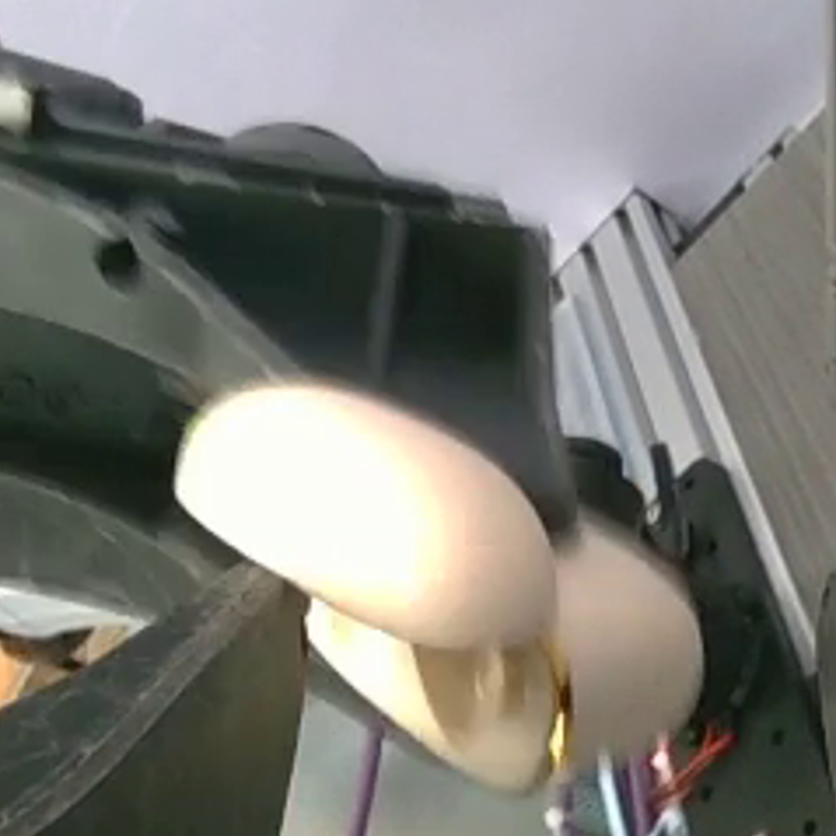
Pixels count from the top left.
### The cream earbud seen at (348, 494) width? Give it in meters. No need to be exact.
Just about 0.02 meters.

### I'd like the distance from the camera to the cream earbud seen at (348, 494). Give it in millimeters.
I'd say 141 millimeters.

